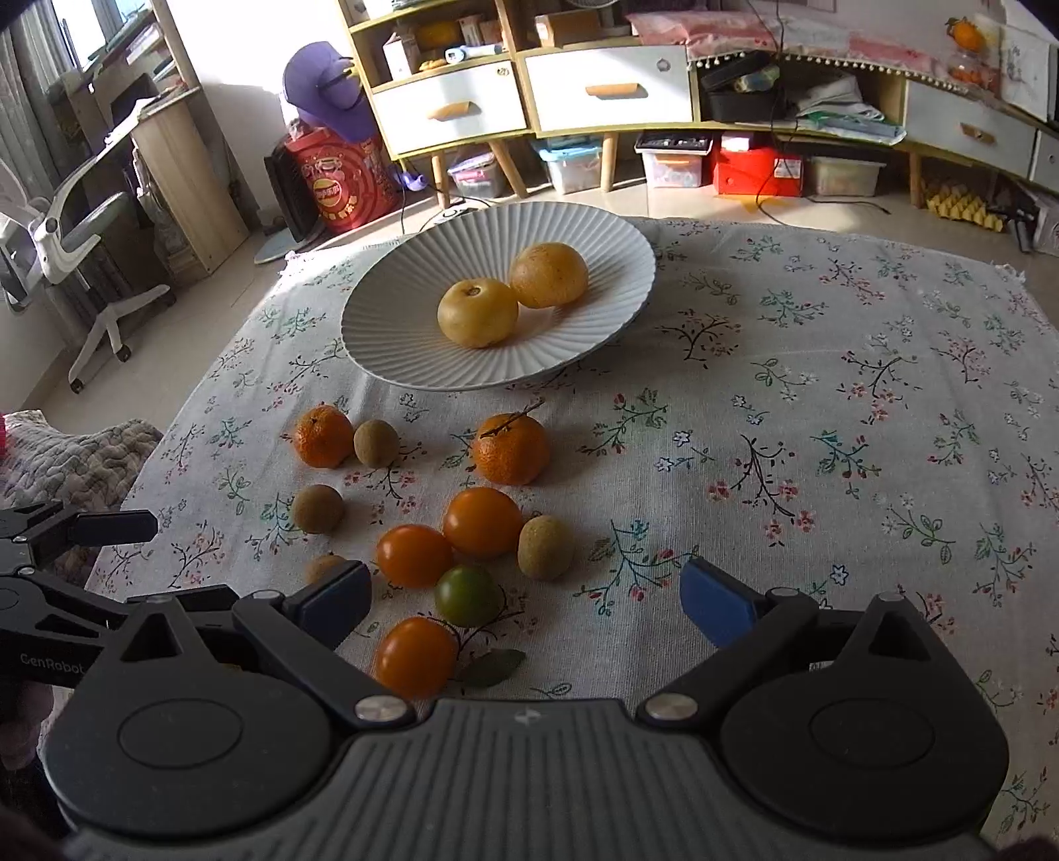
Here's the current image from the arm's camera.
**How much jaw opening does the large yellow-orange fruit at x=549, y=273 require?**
0.049 meters

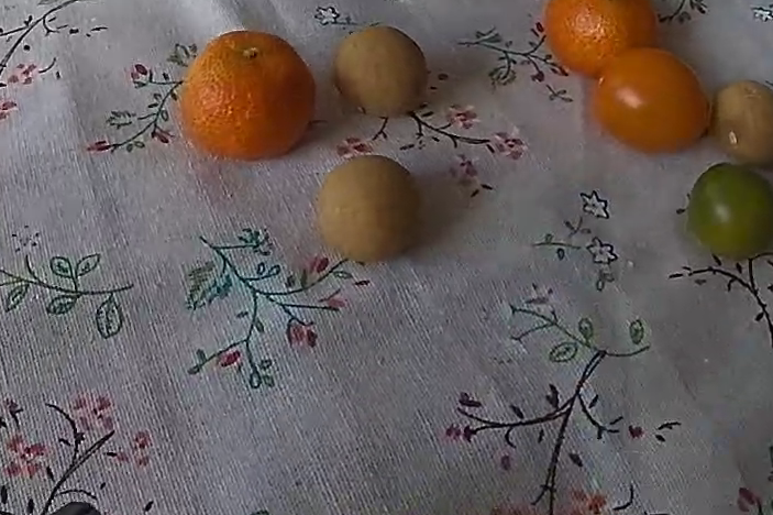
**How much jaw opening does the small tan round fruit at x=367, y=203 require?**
0.025 meters

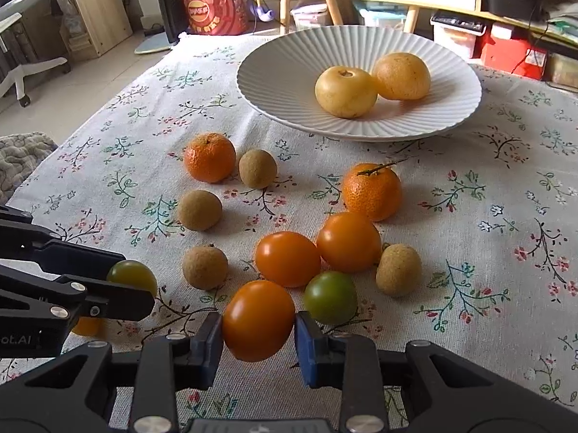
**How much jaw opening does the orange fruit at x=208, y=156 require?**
0.037 meters

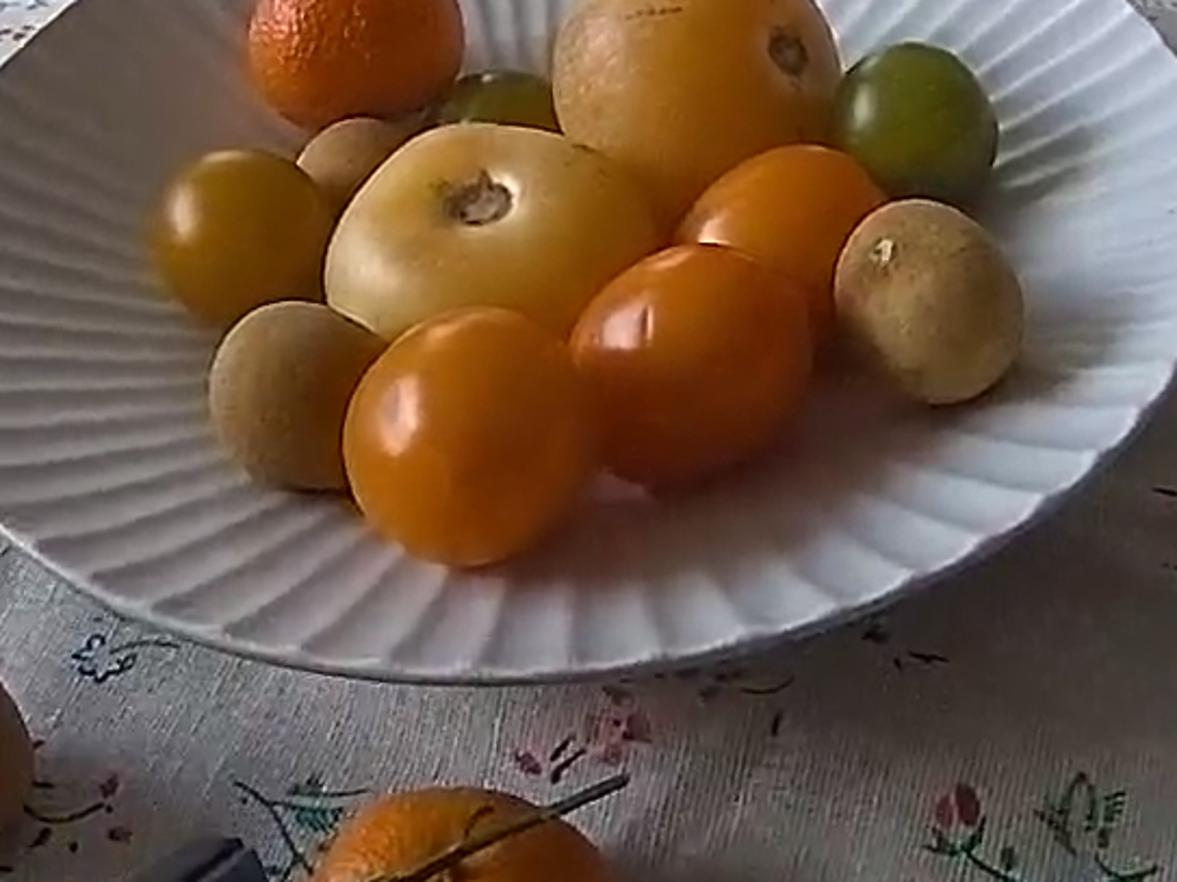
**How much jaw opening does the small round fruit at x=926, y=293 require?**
0.028 meters

